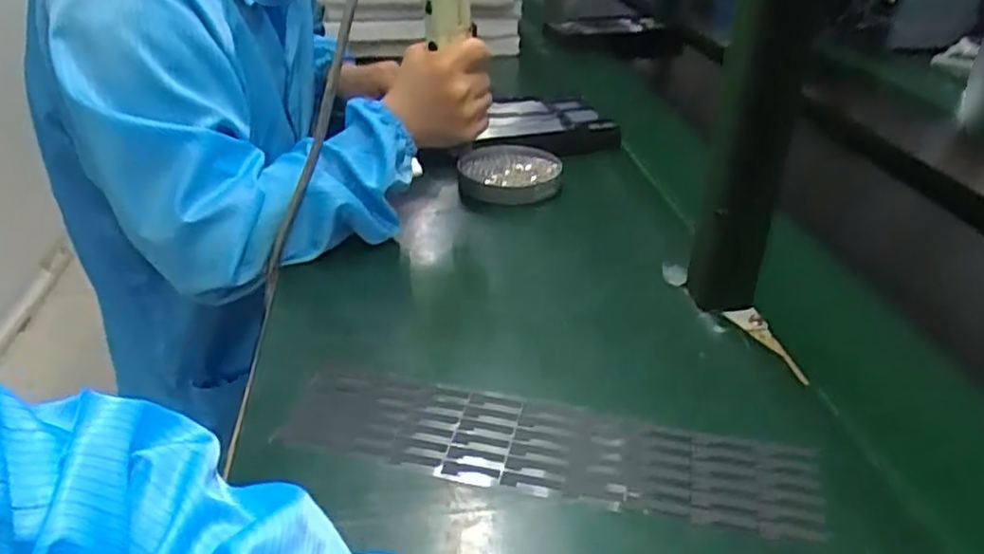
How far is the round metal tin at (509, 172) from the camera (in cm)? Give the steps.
Endpoints: (457, 175), (562, 175)
Actual size: about 12.2 cm
Size in pixels = 562 - 457 = 105 px
Focal length: about 690 px
Depth = focal length * actual size / size in pixels = 690 * 12.2 / 105 = 80.2 cm
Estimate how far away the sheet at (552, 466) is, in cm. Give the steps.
Endpoints: (296, 407), (825, 498)
Actual size: about 34.3 cm
Size in pixels = sqrt((825 - 296)^2 + (498 - 407)^2) = 537 px
Depth = focal length * actual size / size in pixels = 690 * 34.3 / 537 = 44.1 cm
